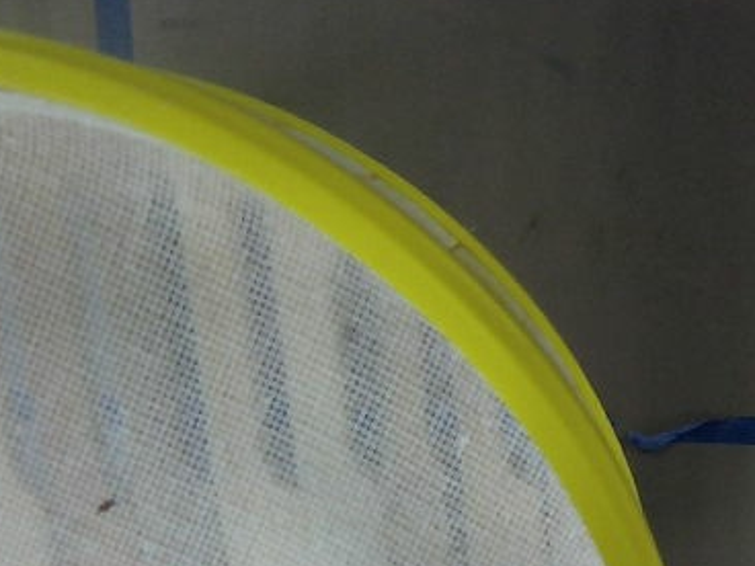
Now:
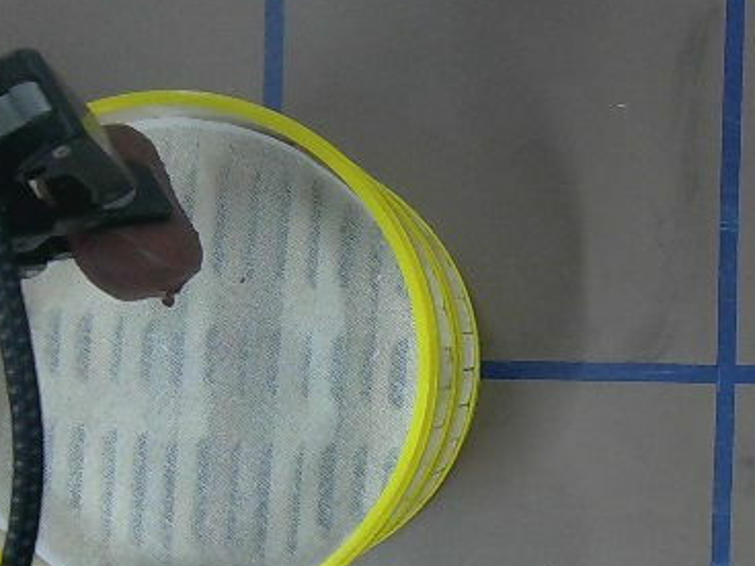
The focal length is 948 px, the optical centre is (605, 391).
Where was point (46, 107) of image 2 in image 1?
moved
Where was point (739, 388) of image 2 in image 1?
hidden
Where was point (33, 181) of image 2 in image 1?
moved
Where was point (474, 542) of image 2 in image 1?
out of view
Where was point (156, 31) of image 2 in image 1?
out of view
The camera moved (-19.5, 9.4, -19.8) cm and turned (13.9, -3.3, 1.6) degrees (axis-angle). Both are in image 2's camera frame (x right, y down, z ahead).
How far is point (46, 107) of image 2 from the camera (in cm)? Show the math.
Match in image 1: it moved, so can't triangulate
Estimated depth ≈ 24.8 cm
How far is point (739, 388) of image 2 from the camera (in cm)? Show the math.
Match in image 1: hidden, so can't triangulate
Estimated depth ≈ 50.5 cm
